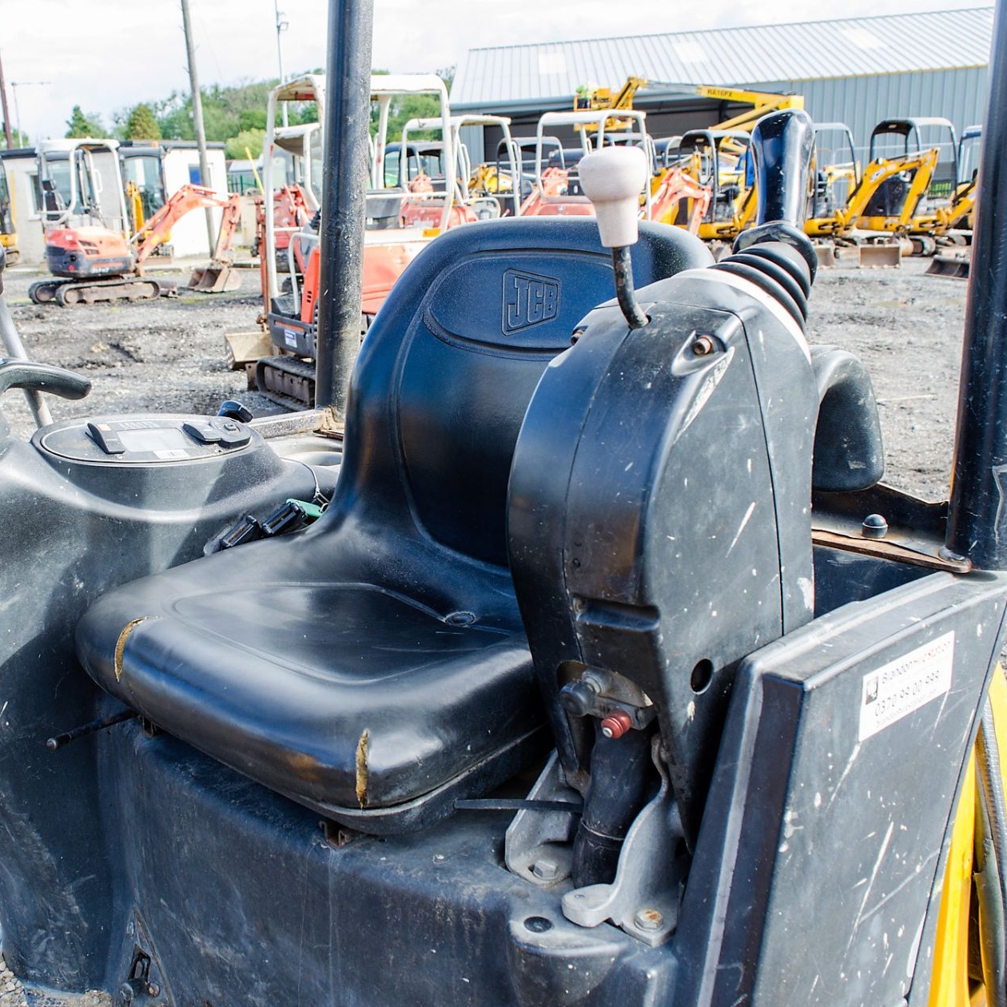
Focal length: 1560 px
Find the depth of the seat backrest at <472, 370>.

5.3 feet

